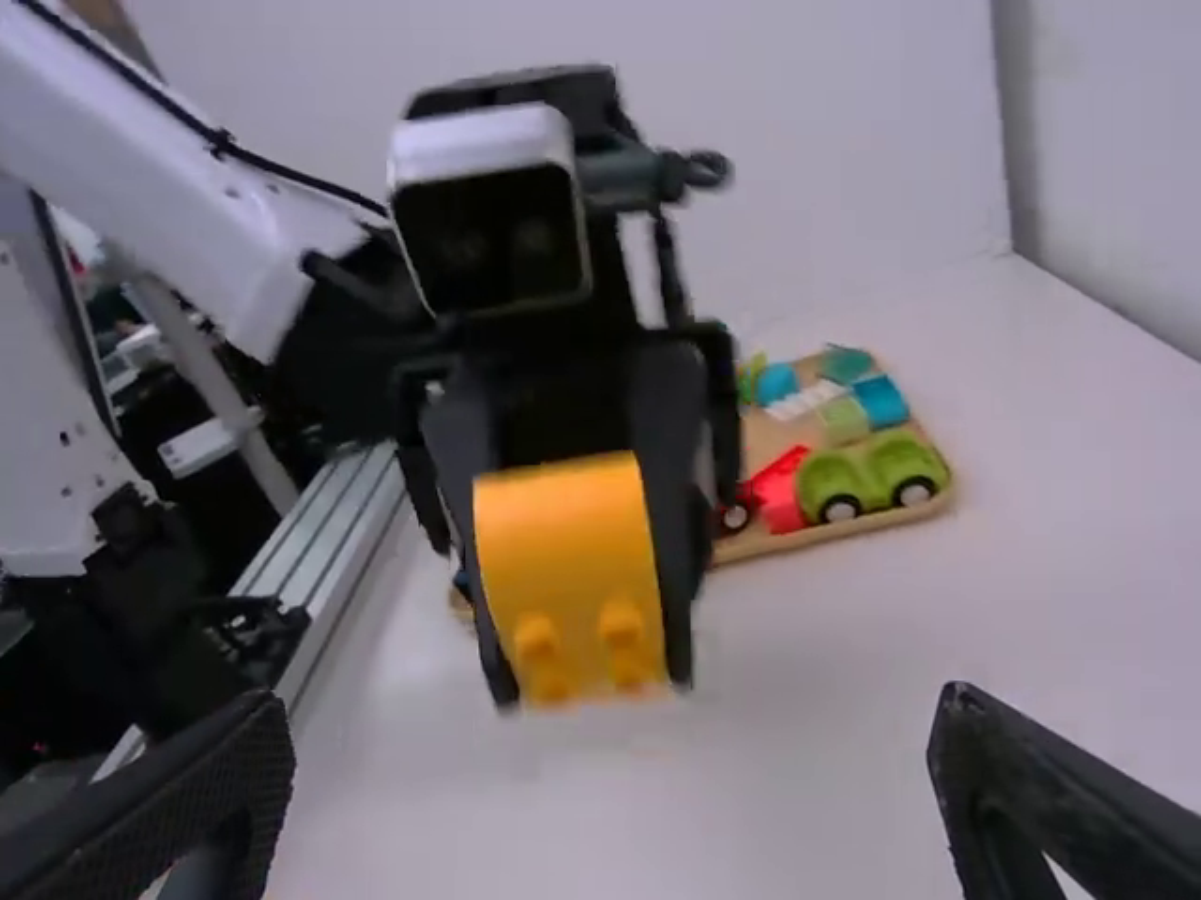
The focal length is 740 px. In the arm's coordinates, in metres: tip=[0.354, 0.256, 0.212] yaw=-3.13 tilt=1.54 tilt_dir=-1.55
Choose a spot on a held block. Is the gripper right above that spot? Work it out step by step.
Held block: pixel (567, 580)
Where the gripper would land: below the image
Offset right in the image ≈ -0.010 m
Offset up in the image ≈ 0.043 m
Image right, in the arm's axes = (cos(yaw), sin(yaw)) = (cos(-3.13), sin(-3.13)) = (-1.000, -0.012)
Image up, in the arm's axes = (-sin(yaw), cos(yaw)) = (0.012, -1.000)
Move = offset right × image right + offset up × image up = -0.010 × (-1.000, -0.012) + 0.043 × (0.012, -1.000) = (0.011, -0.043) m
Target = tip + move = (0.354, 0.256) + (0.011, -0.043) = (0.365, 0.213) m
Distance to move = √(0.011² + (-0.043)²) = 0.044 m
Lined up (within 0.02 m)? 0.044 ≥ 0.02, so no
